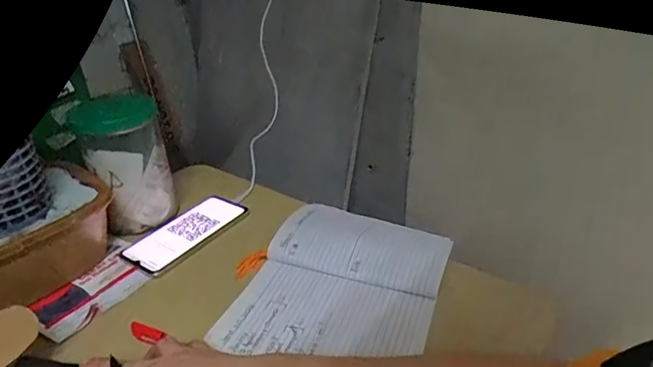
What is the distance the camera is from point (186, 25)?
4.484ft

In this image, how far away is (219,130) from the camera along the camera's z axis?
1.284 meters

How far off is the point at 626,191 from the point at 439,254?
0.230m

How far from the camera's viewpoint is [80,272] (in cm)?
54.3

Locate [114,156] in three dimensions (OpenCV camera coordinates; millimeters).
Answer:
(-249, -32, 544)

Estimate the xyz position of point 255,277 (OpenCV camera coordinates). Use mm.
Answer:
(-80, 105, 523)

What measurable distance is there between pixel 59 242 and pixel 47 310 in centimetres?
7.1

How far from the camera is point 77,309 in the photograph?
0.492m

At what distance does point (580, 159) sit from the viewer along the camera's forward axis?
30.3cm

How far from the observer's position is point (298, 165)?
4.471ft

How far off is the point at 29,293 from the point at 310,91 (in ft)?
2.576

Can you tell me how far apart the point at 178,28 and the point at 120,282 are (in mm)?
1114

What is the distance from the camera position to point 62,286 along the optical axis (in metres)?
0.518

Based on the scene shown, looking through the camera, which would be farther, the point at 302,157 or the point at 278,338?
the point at 302,157

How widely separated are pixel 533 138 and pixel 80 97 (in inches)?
21.69

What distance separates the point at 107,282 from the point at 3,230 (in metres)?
0.118

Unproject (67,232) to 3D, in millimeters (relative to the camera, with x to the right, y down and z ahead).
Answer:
(-279, 52, 499)

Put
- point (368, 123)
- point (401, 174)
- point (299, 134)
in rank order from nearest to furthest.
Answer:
point (368, 123), point (401, 174), point (299, 134)

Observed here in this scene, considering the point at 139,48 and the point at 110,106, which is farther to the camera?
the point at 139,48

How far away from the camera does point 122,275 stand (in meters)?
0.531

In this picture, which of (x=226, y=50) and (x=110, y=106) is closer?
(x=110, y=106)

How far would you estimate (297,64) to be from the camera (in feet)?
3.680

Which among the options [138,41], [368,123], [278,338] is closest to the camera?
[278,338]
